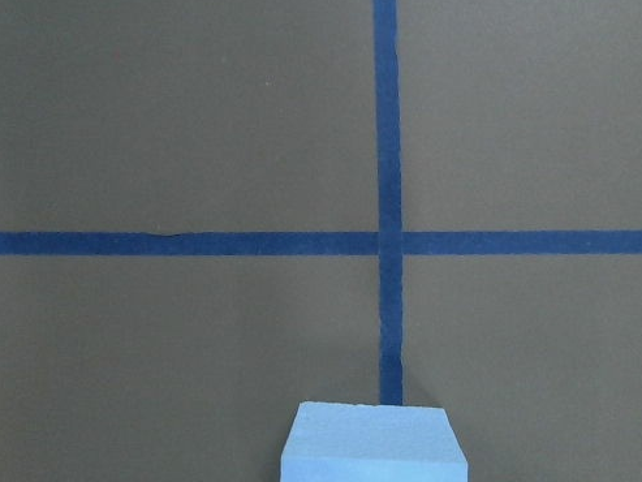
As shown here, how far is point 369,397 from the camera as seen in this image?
0.829 ft

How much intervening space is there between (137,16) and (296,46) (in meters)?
0.070

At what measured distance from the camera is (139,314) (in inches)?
10.22

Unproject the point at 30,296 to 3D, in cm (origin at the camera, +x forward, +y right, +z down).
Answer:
(26.3, -12.4, 2.3)

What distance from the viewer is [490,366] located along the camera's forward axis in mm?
249

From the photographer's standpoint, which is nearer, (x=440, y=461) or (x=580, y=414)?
(x=440, y=461)

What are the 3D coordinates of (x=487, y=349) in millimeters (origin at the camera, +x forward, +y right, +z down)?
(249, 70, 45)

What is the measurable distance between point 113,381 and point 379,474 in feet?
0.430

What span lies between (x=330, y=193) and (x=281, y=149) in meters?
0.028

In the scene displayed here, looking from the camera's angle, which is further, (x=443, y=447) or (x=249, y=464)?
(x=249, y=464)

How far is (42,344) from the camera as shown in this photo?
263mm

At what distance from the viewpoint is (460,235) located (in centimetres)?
24.9

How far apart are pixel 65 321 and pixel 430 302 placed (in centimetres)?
15.5

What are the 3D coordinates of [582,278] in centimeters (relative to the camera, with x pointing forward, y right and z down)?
(24.6, 10.9, 1.6)

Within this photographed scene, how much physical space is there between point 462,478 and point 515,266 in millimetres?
97

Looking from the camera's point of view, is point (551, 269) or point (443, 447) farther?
point (551, 269)

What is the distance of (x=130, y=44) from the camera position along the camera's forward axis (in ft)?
0.847

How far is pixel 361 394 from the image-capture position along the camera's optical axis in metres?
0.253

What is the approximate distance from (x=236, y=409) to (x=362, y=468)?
0.088 metres

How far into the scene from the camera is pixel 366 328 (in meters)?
0.253

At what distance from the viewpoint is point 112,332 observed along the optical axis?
0.855 ft
